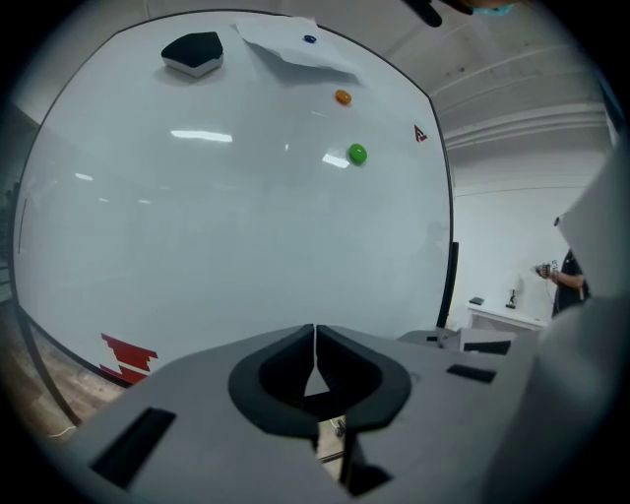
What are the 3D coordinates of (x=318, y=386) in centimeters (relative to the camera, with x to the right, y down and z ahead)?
(0.5, 22.3, 19.6)

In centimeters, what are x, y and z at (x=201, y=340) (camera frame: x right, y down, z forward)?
(-13.4, 10.4, 13.4)

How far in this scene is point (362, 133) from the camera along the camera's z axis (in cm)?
20.2

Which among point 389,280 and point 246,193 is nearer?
point 246,193

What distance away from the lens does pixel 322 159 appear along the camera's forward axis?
17.8 centimetres

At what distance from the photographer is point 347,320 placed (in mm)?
204

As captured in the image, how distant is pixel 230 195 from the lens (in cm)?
14.2

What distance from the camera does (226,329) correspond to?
14.6cm

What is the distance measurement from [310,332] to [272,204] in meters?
0.13

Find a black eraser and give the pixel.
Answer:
(191, 50)

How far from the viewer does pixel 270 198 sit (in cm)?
15.8

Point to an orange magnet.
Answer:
[344,95]

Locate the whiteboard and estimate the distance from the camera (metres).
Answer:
(226, 217), 0.142 metres

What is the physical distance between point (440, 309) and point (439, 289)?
0.221 ft

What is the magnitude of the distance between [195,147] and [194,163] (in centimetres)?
2.3

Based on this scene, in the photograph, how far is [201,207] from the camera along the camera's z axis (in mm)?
132

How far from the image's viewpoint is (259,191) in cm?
15.3

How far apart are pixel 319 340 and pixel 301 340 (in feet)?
0.05

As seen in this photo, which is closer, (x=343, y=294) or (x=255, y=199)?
(x=255, y=199)

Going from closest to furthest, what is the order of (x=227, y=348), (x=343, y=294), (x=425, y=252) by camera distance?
1. (x=227, y=348)
2. (x=343, y=294)
3. (x=425, y=252)

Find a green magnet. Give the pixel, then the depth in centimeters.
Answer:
(355, 154), 18.7 centimeters
